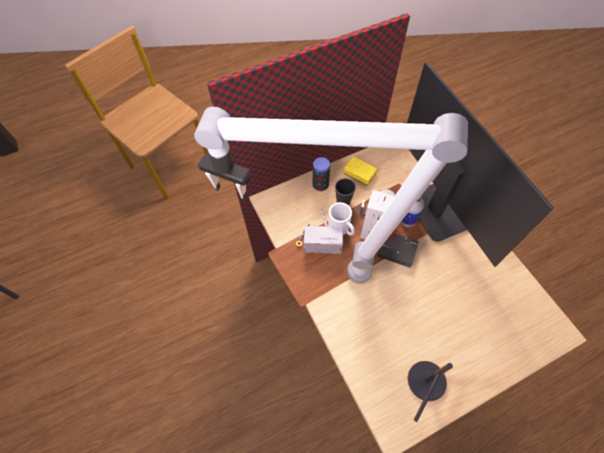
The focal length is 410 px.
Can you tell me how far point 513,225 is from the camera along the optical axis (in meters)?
1.16

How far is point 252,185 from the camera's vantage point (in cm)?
183.1

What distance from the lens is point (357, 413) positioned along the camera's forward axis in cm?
207.0

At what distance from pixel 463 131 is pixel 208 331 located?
74.04 inches

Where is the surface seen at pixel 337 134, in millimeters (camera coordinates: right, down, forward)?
(69, -181, 818)

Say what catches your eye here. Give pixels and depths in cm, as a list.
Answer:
- box (374, 211): 130.6 cm
- cup (344, 189): 153.9 cm
- sponge (360, 171): 158.6 cm
- monitor (475, 181): 125.0 cm

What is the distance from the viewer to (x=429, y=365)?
125.5 cm

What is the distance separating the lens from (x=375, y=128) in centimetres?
80.0

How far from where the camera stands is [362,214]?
4.975ft

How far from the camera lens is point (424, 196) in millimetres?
1552

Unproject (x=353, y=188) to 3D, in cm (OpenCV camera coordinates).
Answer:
(18.7, -13.8, 149.8)

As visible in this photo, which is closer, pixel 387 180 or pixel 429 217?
pixel 429 217

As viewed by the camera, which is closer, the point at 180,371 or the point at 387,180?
the point at 387,180

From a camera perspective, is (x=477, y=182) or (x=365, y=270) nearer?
(x=477, y=182)

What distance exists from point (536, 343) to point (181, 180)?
225.0cm

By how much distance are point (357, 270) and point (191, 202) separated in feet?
5.40

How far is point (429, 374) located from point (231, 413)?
1220 mm

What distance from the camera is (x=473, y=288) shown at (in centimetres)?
138.7
